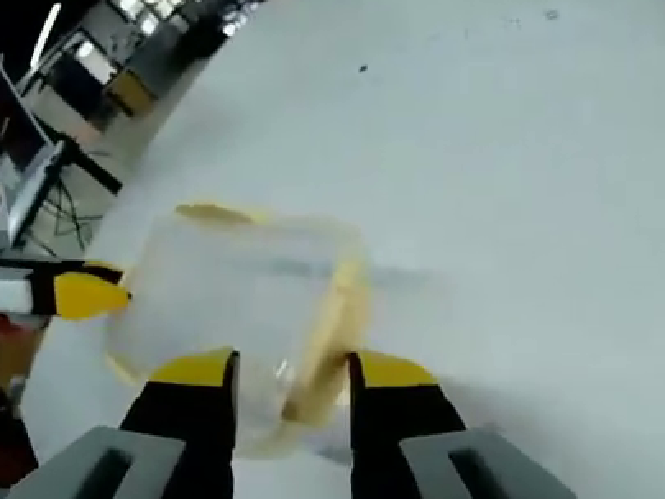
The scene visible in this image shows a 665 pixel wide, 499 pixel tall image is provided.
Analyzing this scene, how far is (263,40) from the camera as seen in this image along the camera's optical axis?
58.8 cm

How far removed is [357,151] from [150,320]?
0.647 feet

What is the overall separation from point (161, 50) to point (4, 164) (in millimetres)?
3156

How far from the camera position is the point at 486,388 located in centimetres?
14.4

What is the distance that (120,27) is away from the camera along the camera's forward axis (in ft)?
12.81

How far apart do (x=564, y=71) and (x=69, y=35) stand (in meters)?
6.41

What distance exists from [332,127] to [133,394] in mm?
308

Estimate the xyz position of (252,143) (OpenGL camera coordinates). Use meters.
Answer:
(-0.090, 0.119, -0.371)

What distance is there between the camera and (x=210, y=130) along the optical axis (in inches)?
18.19

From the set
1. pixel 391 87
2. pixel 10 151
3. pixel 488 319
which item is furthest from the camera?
pixel 10 151

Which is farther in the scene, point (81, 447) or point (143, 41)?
point (143, 41)

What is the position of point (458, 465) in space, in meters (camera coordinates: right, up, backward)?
(0.026, -0.043, -0.056)

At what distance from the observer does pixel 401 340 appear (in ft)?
0.59

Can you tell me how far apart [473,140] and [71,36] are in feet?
20.80

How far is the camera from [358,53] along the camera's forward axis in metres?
0.36

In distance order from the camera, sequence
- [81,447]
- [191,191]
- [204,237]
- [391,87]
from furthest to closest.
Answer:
1. [191,191]
2. [391,87]
3. [204,237]
4. [81,447]

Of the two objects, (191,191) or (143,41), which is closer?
(191,191)

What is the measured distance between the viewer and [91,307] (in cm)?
17.1

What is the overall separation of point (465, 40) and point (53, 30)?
6.83 m

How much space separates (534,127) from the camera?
0.632 ft

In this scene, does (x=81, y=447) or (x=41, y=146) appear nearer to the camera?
(x=81, y=447)

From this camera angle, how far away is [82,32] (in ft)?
12.03

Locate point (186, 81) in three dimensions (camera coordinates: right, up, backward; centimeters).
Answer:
(-190.1, 219.9, -390.2)
